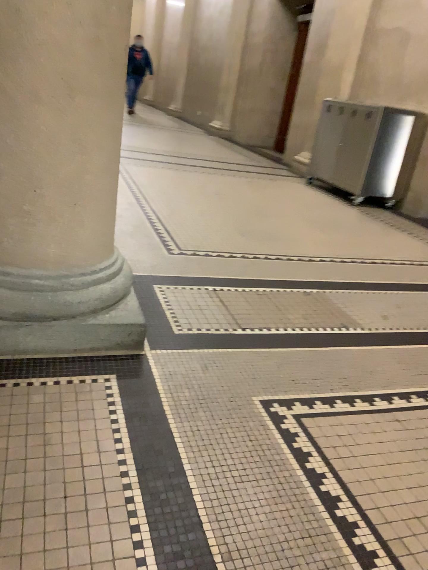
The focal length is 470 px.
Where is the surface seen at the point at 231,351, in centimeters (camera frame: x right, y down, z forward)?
(7, 28, 181)

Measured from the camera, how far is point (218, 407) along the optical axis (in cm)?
149

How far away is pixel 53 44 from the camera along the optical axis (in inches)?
53.1

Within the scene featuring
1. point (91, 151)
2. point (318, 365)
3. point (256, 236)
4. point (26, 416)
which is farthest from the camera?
point (256, 236)

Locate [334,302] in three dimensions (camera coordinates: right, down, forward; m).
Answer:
(0.62, 0.12, 2.44)

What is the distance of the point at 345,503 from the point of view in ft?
3.96

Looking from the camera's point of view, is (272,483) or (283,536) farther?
(272,483)

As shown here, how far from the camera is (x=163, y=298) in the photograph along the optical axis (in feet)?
7.11

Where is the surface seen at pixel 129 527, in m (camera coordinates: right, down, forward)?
(-0.18, 0.55, 1.04)

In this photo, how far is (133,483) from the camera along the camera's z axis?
3.76ft

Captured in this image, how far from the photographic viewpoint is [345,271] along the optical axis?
2945 millimetres

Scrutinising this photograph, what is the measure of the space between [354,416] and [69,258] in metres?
1.10

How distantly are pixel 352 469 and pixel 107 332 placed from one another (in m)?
0.91

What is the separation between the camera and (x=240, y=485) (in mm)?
1201

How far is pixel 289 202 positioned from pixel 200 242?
1.98 metres

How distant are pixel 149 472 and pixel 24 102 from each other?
1.09m

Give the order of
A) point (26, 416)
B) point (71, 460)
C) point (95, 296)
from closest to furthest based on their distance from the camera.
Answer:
point (71, 460)
point (26, 416)
point (95, 296)

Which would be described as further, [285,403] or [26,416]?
[285,403]

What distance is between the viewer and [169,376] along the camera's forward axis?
62.7 inches

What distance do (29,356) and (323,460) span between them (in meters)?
1.00

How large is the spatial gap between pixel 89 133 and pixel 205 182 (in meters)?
3.40

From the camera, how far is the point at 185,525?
3.50 ft

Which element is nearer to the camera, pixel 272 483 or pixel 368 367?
pixel 272 483
